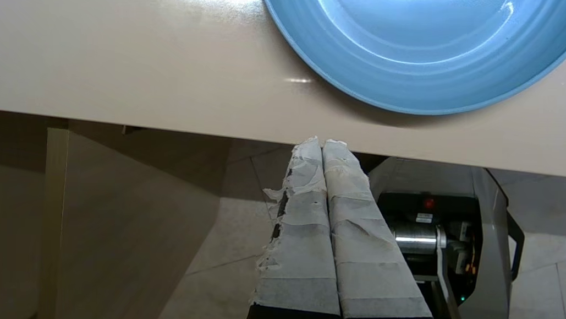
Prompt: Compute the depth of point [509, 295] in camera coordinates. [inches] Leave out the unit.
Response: 35.2

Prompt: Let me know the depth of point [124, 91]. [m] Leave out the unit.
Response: 0.221

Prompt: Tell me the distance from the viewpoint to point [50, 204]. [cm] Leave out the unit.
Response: 27.7

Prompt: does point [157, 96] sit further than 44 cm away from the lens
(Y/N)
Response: N

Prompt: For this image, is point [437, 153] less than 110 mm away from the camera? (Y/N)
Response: N

